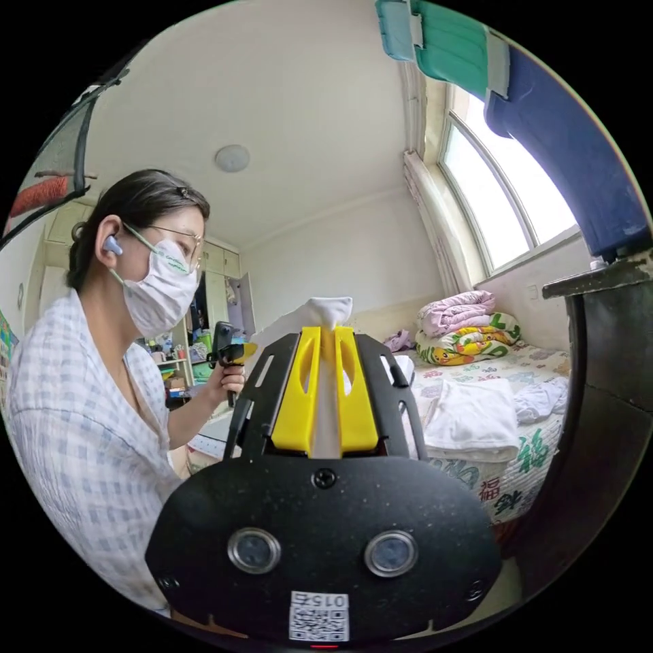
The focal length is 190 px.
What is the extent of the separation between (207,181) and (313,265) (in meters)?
2.181

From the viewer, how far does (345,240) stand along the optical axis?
303.6cm

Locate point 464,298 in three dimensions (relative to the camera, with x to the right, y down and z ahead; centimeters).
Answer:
(127.1, -30.7, 145.5)

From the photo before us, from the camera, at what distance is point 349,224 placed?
2.984 m

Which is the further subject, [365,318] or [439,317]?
[365,318]

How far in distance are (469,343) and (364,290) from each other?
6.405 feet

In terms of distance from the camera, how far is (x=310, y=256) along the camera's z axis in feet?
10.690

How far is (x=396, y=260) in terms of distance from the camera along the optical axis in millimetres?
2774

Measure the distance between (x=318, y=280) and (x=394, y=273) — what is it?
1272 millimetres

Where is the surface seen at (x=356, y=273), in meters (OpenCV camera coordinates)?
(0.507, -0.967, 3.029)

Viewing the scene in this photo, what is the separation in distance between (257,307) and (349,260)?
6.457 ft

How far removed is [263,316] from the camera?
3.579 metres

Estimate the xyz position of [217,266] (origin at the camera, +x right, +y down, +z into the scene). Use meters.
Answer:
(-2.066, -1.256, 3.196)

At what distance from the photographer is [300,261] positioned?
3.320 metres

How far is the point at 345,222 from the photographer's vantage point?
3.006 metres

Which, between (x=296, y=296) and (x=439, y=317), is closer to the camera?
(x=439, y=317)

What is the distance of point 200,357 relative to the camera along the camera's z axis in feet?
8.731

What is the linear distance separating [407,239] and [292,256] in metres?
2.034

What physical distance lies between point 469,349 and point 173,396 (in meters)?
3.571

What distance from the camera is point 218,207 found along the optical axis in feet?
7.925
